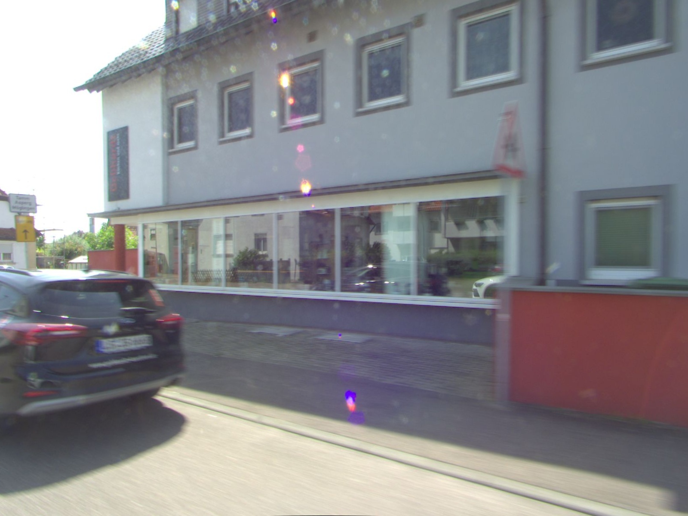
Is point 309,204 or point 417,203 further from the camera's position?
point 309,204

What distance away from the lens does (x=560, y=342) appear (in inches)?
170

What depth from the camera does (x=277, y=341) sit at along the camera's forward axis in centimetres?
784

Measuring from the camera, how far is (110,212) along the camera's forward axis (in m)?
12.0

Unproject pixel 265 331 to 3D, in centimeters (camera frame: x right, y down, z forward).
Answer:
(-163, 147, 868)

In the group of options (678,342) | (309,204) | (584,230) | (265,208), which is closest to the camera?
(678,342)

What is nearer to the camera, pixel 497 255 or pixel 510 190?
pixel 510 190

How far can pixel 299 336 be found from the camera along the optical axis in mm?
8193

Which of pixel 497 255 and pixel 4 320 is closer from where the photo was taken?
pixel 4 320

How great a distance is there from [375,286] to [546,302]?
14.1 ft

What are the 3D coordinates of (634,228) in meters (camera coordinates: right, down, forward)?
(4.27, -0.41, 6.47)

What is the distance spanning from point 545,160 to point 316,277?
18.7ft

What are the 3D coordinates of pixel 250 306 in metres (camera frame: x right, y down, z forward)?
(-2.23, 1.11, 9.96)

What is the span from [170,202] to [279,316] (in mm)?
4679

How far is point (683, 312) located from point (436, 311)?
4.15 metres

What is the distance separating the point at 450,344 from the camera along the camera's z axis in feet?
24.2

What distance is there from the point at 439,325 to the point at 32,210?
33.0 ft

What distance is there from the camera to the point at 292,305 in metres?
9.35

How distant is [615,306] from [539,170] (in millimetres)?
3412

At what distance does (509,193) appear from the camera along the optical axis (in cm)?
703

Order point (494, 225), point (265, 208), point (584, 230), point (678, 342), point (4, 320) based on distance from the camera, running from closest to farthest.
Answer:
1. point (4, 320)
2. point (678, 342)
3. point (584, 230)
4. point (265, 208)
5. point (494, 225)

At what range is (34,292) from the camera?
3539mm

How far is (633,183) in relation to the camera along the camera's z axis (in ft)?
20.9
